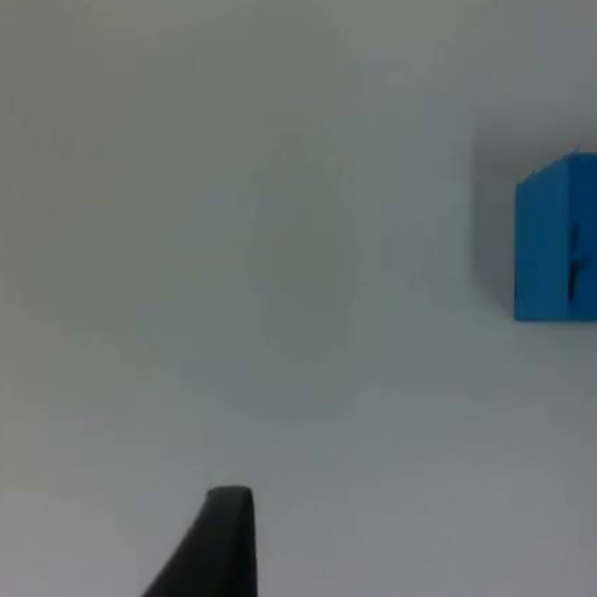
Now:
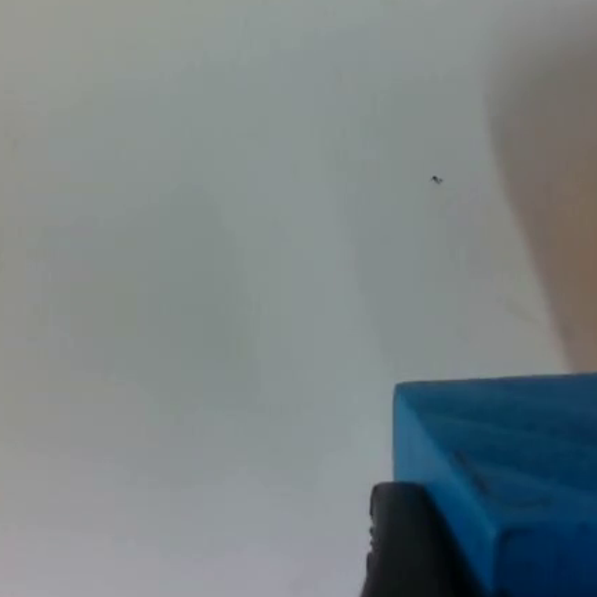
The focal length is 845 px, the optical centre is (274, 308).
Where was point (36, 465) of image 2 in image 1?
[325, 128]
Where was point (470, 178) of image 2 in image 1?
out of view
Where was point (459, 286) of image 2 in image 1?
out of view
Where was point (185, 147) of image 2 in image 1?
out of view
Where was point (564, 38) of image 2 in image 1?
out of view
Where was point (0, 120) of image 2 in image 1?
out of view
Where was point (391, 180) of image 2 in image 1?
out of view
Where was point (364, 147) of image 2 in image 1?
out of view
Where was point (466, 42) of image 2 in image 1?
out of view
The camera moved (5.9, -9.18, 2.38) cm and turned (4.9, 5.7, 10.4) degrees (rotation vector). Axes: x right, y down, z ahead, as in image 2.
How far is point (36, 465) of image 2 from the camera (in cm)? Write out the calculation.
In image 1: (325, 128)
Lens distortion: small
With the camera's turn undone = (325, 128) rotated by (-4.9, -5.7, -10.4) degrees = (215, 203)
Shift in y = 203 - 465 = -262 px
Pixels from centre = 203 - 308 = -105 px
Depth = (focal length * move down - pixels from centre * move ahead) / shift = (845 * (-9.18) - (-105) * 2.38) / (-262) = (-7757.1 - (-249.9)) / (-262) = -7507.2 / (-262) = 28.7 cm
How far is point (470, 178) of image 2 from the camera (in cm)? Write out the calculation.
In image 1: out of view, so can't triangulate
Estimated depth ~ 32.2 cm
